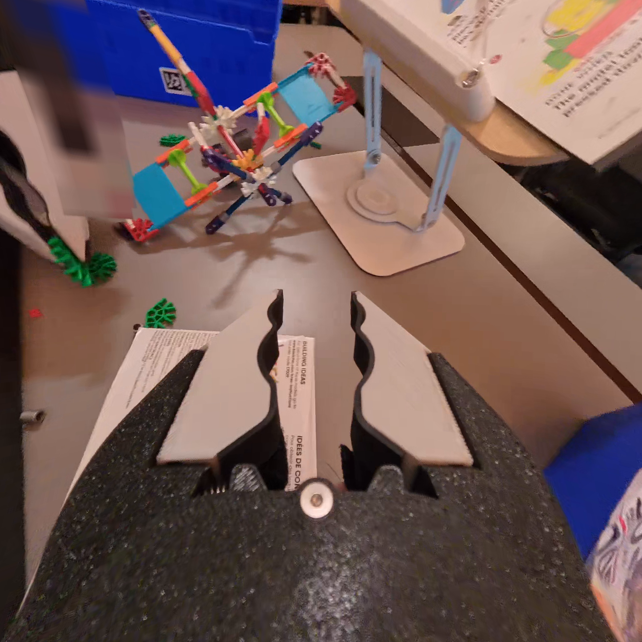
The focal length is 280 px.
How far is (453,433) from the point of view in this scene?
0.067 m

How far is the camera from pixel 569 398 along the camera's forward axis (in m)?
0.276

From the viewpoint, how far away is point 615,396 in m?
0.285

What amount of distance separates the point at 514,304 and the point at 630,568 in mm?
272

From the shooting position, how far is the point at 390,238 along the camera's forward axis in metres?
0.350

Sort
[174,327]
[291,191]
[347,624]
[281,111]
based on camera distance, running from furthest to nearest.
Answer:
[281,111], [291,191], [174,327], [347,624]

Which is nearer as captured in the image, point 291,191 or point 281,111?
point 291,191

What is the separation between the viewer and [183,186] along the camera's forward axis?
34.3cm

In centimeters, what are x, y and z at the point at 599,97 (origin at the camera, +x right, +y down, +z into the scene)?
(15.4, -12.3, 15.4)

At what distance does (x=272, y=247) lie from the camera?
0.317 m

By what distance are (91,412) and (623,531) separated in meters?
0.317

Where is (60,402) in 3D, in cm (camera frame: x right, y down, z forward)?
(-19.4, 6.1, 20.6)

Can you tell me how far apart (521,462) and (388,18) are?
30.5 centimetres

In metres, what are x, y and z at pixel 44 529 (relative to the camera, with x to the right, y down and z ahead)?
(-0.171, 0.129, 0.170)

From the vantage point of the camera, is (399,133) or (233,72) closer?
(233,72)

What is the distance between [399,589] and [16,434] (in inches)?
10.38

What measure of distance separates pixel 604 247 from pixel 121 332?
1501 mm

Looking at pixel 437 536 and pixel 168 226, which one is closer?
pixel 437 536

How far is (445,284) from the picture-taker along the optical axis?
0.329m

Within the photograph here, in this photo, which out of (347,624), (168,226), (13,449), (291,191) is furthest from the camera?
(291,191)

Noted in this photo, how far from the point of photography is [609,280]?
380 mm

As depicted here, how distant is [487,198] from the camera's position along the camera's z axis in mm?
433

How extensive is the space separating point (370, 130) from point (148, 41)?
12.19 inches
